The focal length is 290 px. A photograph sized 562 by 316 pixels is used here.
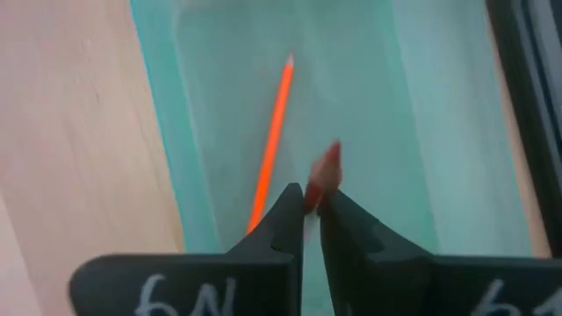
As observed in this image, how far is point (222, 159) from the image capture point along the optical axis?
0.657 ft

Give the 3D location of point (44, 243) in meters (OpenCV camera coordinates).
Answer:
(-0.153, 0.057, 0.184)

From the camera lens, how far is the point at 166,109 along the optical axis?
195mm

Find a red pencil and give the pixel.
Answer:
[325,172]

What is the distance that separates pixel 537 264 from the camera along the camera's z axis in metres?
0.035

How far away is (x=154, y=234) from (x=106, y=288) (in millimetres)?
177

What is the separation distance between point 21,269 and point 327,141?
0.220 meters

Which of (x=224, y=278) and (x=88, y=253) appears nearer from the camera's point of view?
(x=224, y=278)

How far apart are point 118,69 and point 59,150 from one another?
65 millimetres

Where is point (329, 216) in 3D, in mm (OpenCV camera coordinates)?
(15, 18, 84)

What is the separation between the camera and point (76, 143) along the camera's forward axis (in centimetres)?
18.6

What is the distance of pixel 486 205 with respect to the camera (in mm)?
228

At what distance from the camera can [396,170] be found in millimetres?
219

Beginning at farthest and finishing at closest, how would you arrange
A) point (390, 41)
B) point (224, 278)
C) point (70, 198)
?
point (390, 41) → point (70, 198) → point (224, 278)

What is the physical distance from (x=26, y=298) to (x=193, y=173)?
13.1 centimetres

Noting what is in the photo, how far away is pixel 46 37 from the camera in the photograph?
0.600ft

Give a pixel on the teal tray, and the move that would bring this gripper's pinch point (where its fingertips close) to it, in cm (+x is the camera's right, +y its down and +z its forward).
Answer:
(386, 105), offset (7.1, -5.7, 10.9)

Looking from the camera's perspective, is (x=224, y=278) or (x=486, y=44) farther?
(x=486, y=44)

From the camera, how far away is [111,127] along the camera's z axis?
190mm
